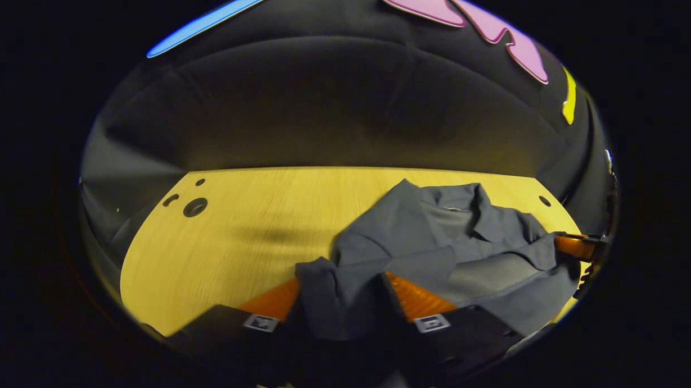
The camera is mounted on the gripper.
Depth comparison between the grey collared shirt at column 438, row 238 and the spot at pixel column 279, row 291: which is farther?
the grey collared shirt at column 438, row 238
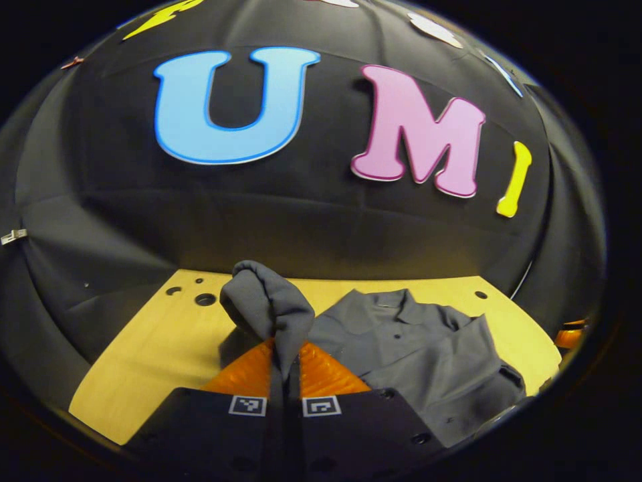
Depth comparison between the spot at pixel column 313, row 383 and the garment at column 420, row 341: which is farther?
the garment at column 420, row 341
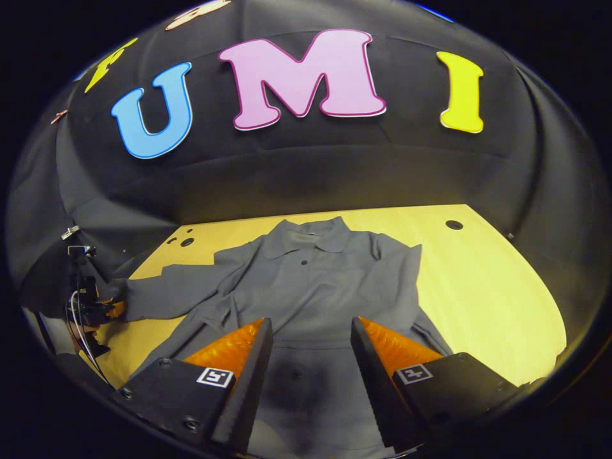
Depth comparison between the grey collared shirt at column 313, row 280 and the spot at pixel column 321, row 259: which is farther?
the spot at pixel column 321, row 259
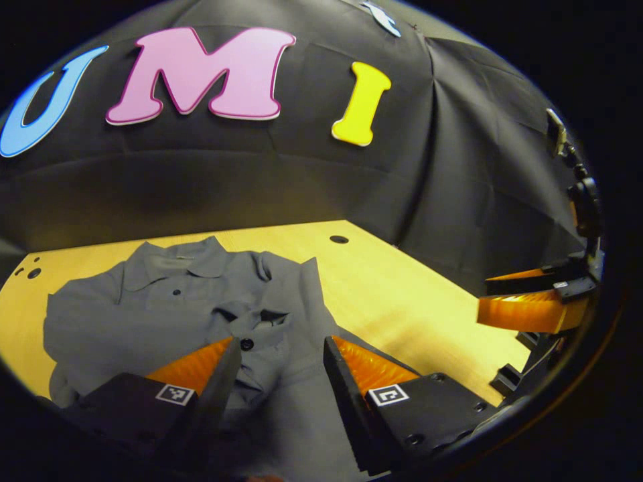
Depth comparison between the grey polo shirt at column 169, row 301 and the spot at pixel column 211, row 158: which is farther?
the spot at pixel column 211, row 158
